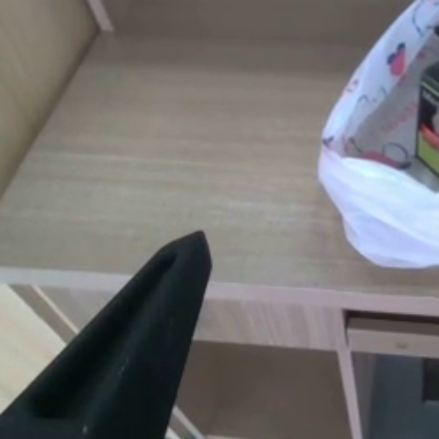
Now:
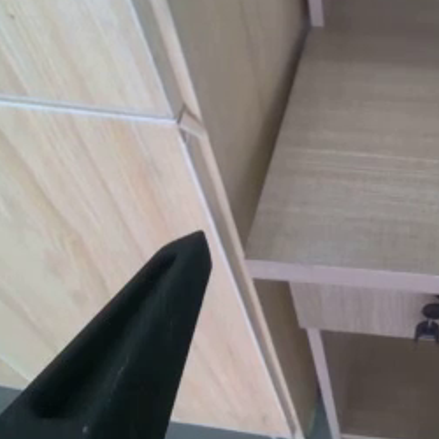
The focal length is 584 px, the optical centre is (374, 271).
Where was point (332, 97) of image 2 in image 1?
[99, 101]
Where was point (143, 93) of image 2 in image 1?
out of view
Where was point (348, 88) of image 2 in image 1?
[118, 92]
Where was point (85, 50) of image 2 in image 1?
out of view
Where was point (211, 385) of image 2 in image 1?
hidden
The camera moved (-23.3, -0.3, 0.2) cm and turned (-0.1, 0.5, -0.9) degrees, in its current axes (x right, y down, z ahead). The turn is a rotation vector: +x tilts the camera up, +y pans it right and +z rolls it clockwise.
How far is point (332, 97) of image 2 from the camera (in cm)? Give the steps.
In image 1: (99, 101)
Lens distortion: small
Corrected for the turn = (99, 101) rotated by (0.1, -0.5, 0.9) degrees = (95, 95)
Parallax in x = 95 - 332 = -237 px
Pixels from centre = 95 - 374 = -279 px
Depth = (focal length * move right - pixels from centre * move ahead) / parallax = (584 * (-23.3) - (-279) * 0.2) / (-237) = (-13607.2 - (-55.8)) / (-237) = -13551.4 / (-237) = 57.2 cm
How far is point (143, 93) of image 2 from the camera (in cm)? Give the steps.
In image 1: out of view, so can't triangulate
Depth ≈ 38.6 cm
